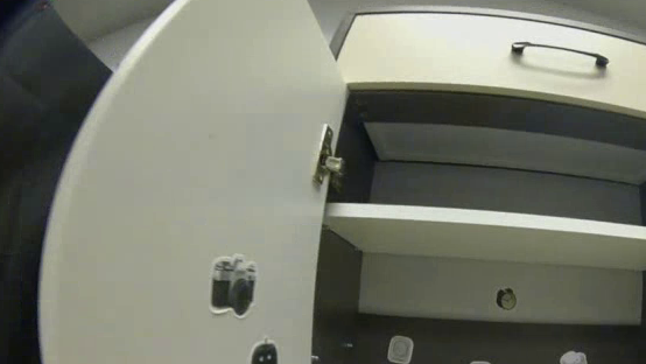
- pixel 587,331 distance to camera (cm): 43.7
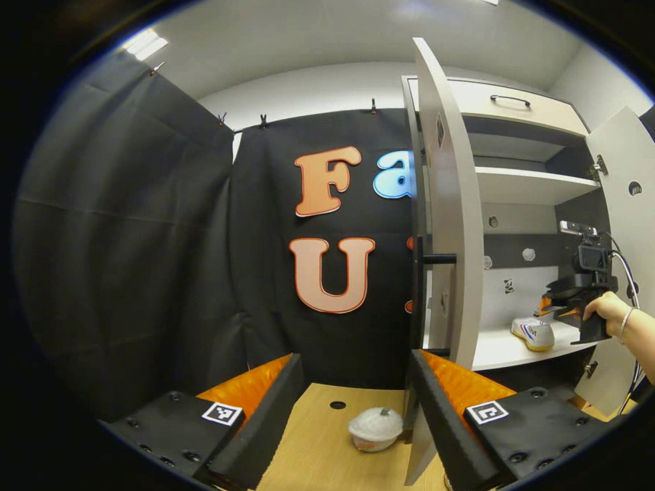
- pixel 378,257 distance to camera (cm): 83.5
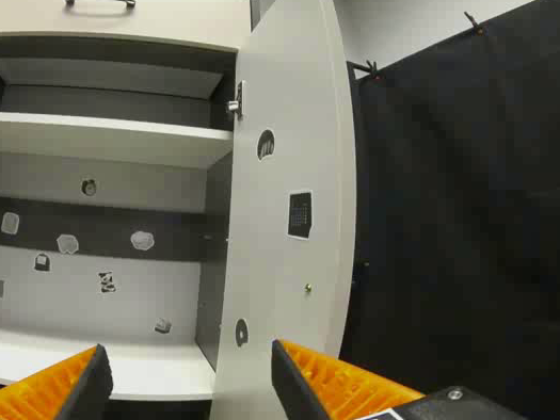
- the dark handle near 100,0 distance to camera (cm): 38.7
